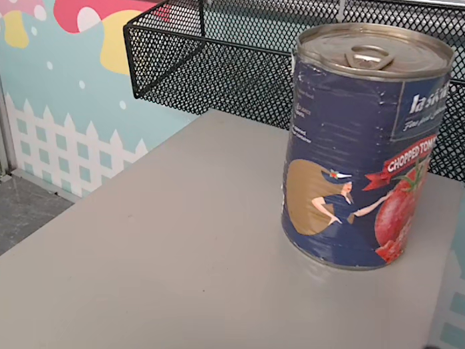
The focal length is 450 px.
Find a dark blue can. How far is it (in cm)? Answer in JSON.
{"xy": [371, 73], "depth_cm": 19.7}
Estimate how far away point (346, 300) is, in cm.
22.6
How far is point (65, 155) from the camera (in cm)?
91.6
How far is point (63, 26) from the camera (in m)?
0.788
